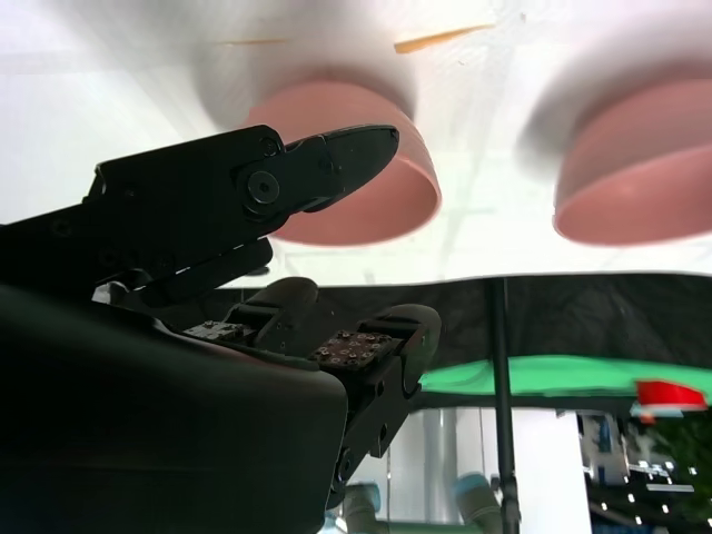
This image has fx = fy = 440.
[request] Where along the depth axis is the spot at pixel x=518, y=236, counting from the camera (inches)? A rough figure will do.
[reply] 17 in
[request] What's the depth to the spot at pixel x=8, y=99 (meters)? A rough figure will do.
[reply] 0.25 m
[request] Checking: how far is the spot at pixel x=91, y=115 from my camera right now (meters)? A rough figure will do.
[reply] 0.26 m
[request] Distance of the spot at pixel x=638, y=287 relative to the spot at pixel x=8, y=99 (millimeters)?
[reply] 825 mm
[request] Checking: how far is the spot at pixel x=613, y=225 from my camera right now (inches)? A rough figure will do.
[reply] 11 in
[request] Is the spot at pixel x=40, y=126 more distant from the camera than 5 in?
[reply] Yes
